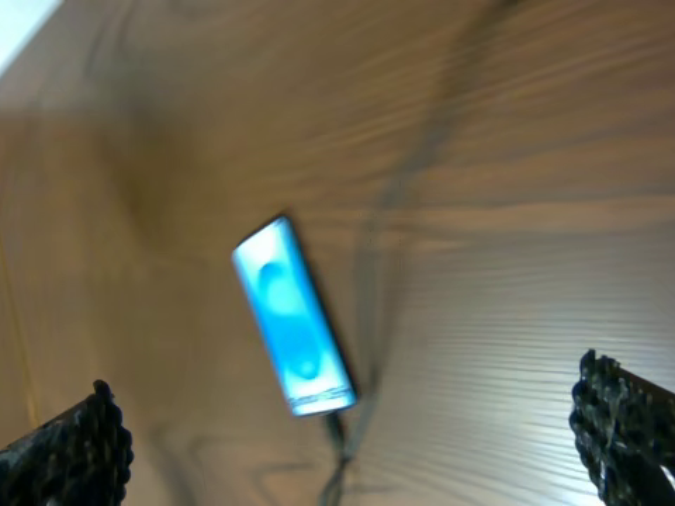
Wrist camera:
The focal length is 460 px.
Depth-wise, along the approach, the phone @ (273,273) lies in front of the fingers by 26.3 cm.
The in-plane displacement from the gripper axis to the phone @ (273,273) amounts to 5.1 cm left and 10.2 cm down.
